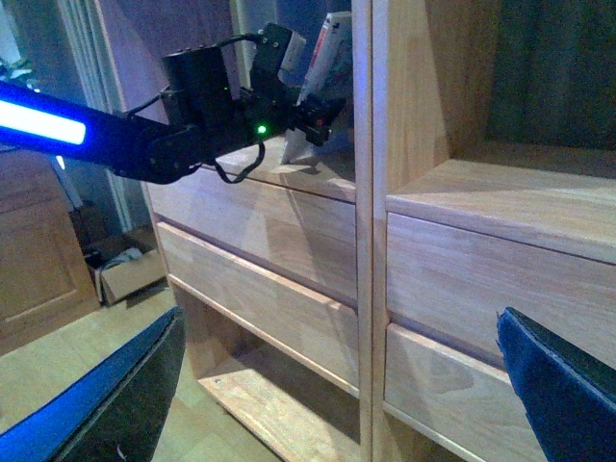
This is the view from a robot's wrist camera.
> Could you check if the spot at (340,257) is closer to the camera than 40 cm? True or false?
false
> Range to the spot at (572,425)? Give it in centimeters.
7.6
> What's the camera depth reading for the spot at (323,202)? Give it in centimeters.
47.4
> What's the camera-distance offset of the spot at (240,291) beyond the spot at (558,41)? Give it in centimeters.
17.9
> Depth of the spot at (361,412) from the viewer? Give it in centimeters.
59.5
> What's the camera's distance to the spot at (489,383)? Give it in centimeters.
41.2
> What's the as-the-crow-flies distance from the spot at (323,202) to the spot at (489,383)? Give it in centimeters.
27.5
